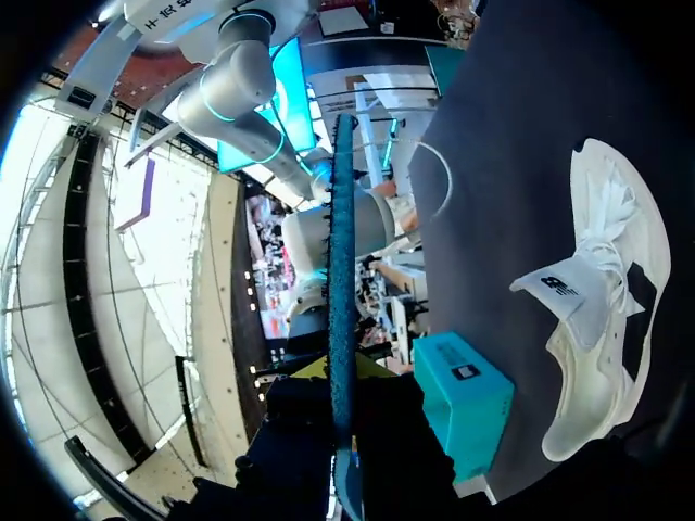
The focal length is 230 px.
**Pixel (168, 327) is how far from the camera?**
380.8 centimetres

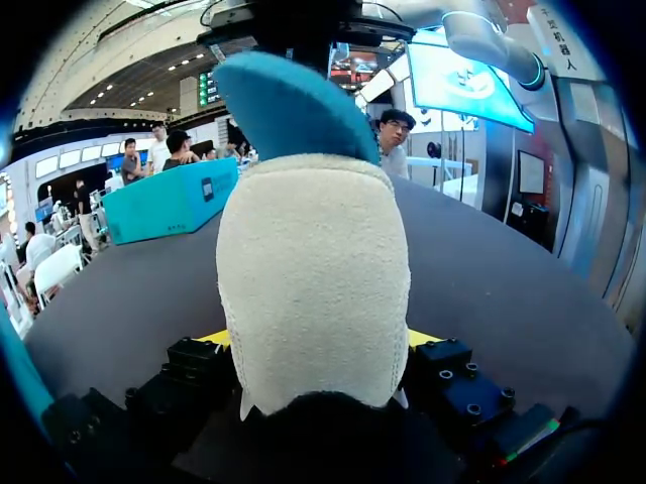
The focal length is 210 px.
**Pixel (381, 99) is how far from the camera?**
464.6 centimetres

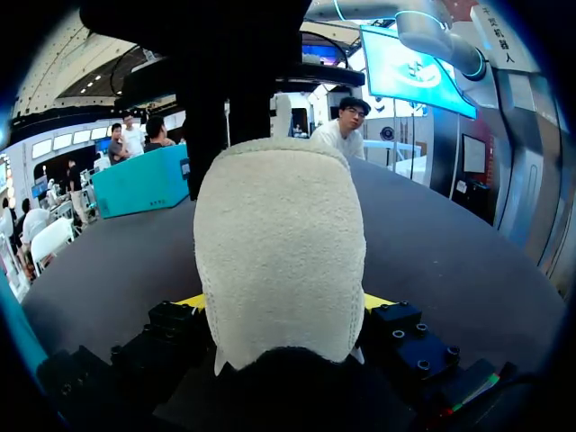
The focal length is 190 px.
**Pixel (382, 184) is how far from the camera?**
44.0 centimetres

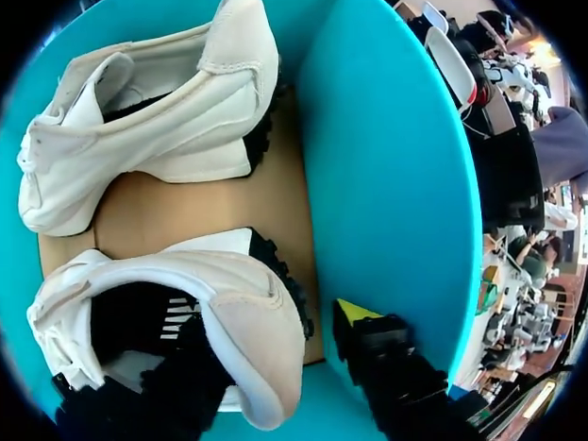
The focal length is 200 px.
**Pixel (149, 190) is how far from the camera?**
13.5 centimetres

